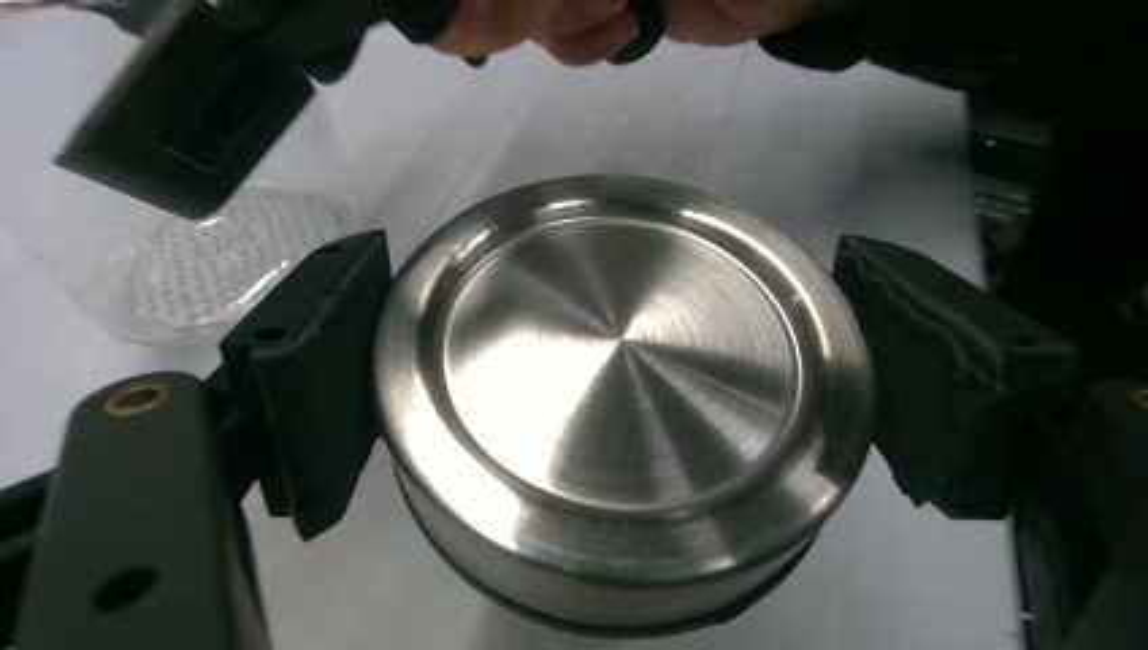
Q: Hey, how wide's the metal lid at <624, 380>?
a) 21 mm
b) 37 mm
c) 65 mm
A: c
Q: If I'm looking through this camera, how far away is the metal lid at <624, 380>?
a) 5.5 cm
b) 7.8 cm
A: b
